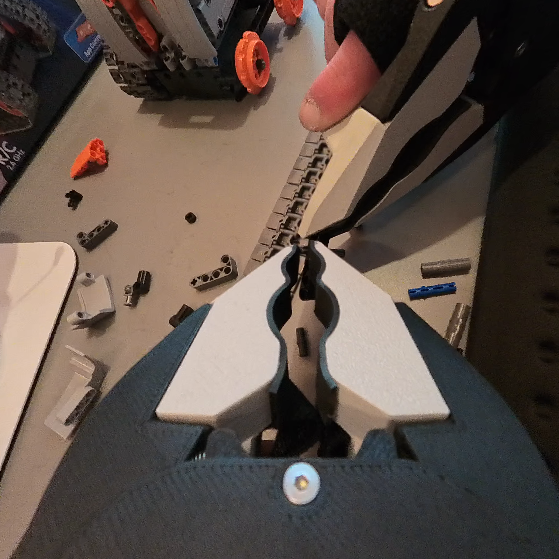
**The spot at pixel <37, 495> — depth?**
19.7 cm

**The spot at pixel <238, 145> — depth?**
24.3 cm

**The spot at pixel <5, 331> — depth?**
25.3 cm

